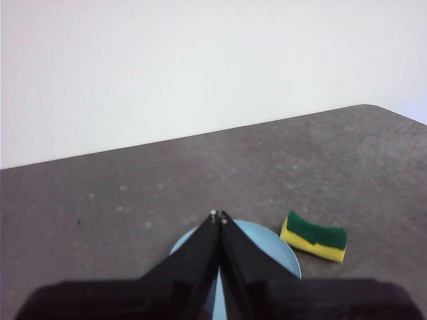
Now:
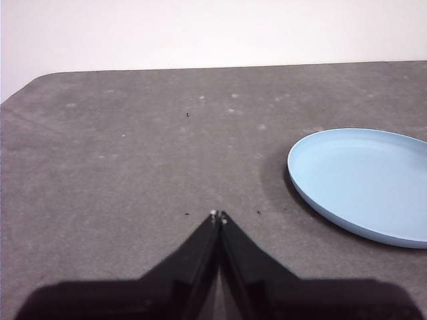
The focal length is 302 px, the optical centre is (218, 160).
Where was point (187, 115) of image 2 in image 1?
[79, 222]
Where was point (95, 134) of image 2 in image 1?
out of view
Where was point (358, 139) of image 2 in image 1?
hidden
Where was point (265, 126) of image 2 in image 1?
[150, 223]
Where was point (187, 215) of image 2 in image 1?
out of view
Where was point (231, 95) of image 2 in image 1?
[120, 188]
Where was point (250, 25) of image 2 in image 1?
[129, 113]
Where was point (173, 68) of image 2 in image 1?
[59, 158]
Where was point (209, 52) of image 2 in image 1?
[94, 139]
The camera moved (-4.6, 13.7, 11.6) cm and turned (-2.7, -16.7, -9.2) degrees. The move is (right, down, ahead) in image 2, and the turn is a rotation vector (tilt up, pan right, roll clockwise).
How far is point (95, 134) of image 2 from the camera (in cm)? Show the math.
Same point in image 1: out of view, so can't triangulate
Depth ≈ 45.3 cm
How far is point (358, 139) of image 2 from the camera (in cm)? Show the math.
Same point in image 1: hidden, so can't triangulate
Depth ≈ 40.7 cm
